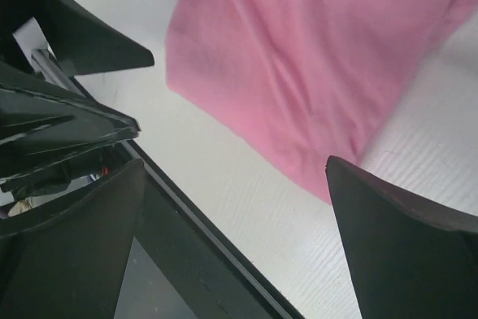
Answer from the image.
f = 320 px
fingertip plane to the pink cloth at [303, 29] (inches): 6.4
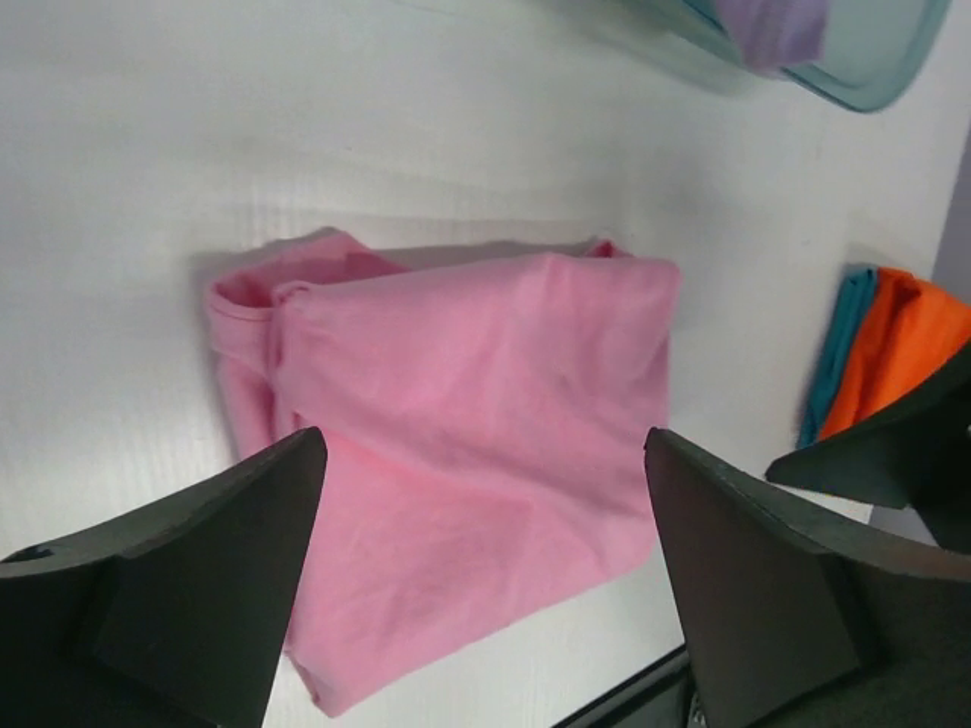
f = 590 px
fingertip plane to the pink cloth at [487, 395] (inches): 3.6
